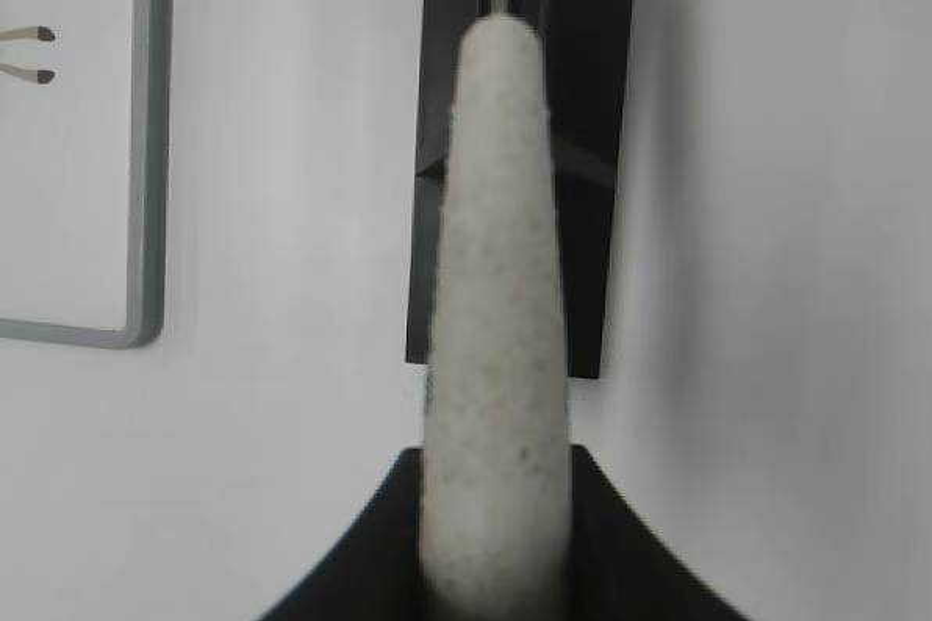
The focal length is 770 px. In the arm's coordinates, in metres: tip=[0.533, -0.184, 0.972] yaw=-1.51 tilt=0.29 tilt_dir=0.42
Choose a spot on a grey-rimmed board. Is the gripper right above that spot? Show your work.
Grey-rimmed board: pixel (144, 235)
Going straight down, the gripper lands at: (496, 507)
Gap right in the picture ≈ -0.154 m
Gap up in the picture ≈ 0.040 m
Picture right, in the arm's axes = (cos(yaw), sin(yaw)) = (cos(-1.51), sin(-1.51)) = (0.061, -0.998)
Picture up, in the arm's axes = (-sin(yaw), cos(yaw)) = (0.998, 0.061)
Move = gap right × picture right + gap up × picture up = -0.154 × (0.061, -0.998) + 0.040 × (0.998, 0.061) = (0.031, 0.156) m
Target = tip + move = (0.533, -0.184) + (0.031, 0.156) = (0.564, -0.028) m
Length of the move = √(0.031² + 0.156²) = 0.159 m
Lined up (within 0.02 m)? 0.159 ≥ 0.02, so no
